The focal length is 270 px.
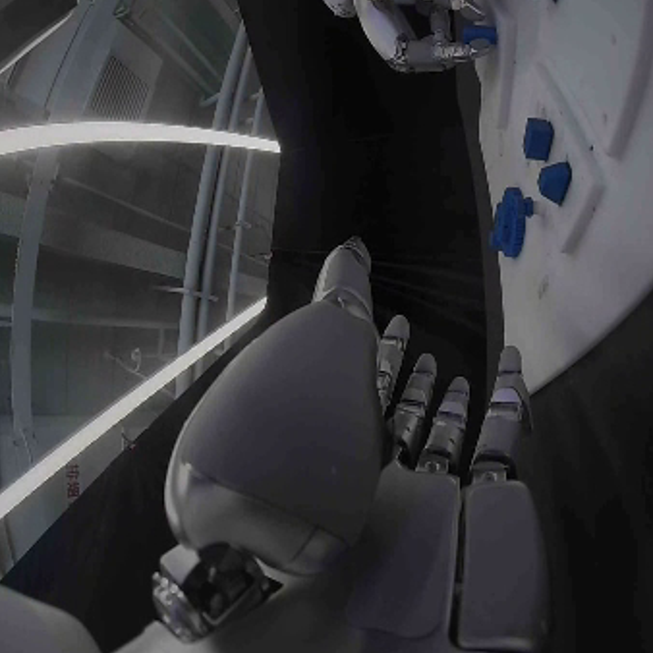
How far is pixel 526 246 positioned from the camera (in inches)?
7.29

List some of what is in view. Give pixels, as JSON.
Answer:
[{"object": "board", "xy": [646, 232]}]

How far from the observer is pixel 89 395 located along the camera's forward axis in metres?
1.860

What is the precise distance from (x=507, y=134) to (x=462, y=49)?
8.6 cm

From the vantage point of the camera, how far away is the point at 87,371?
5.987 ft

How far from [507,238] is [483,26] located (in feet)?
0.587

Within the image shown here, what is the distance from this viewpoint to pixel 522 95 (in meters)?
0.152

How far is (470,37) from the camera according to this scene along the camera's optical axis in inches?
6.95

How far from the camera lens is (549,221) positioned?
0.137 metres

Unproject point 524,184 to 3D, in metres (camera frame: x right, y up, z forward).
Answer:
(0.178, 0.096, 0.180)

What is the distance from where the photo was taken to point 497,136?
243 millimetres

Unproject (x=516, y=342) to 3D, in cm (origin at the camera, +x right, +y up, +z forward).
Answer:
(18.0, -1.6, 21.1)

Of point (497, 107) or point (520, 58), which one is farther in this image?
point (497, 107)

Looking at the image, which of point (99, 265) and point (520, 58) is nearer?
point (520, 58)

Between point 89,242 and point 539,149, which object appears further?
point 89,242

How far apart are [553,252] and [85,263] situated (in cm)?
275.2

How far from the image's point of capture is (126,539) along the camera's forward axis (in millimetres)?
584

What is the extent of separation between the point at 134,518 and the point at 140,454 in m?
0.231
